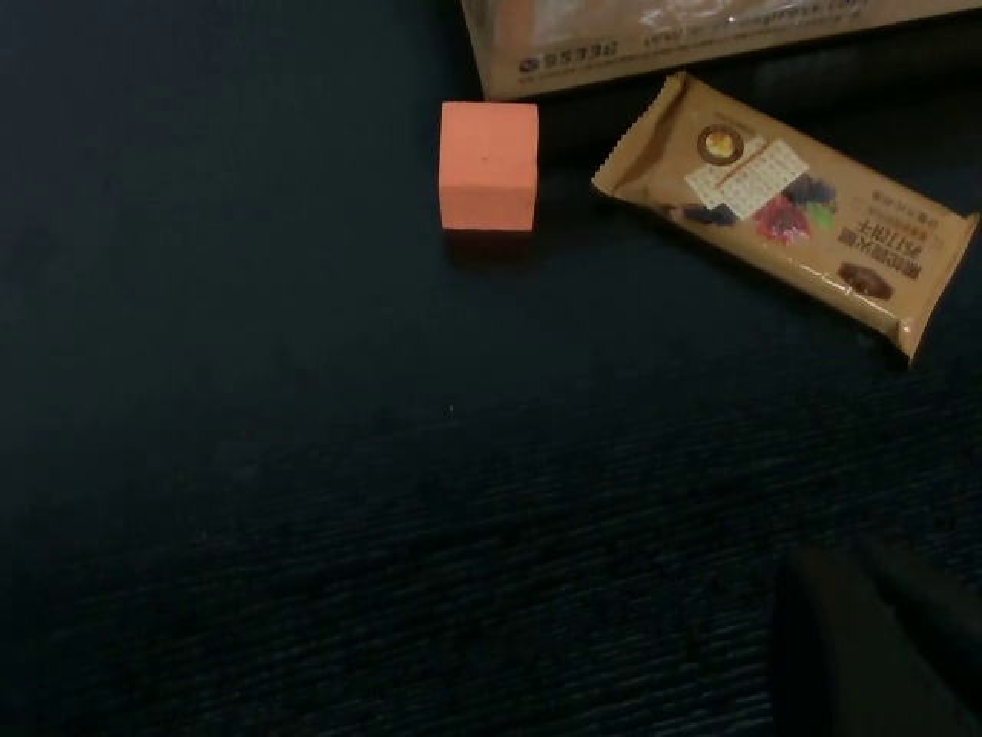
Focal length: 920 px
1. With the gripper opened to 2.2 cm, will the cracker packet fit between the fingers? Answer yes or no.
No
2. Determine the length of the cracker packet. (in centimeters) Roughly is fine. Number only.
13
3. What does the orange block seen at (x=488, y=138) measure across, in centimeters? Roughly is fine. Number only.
3
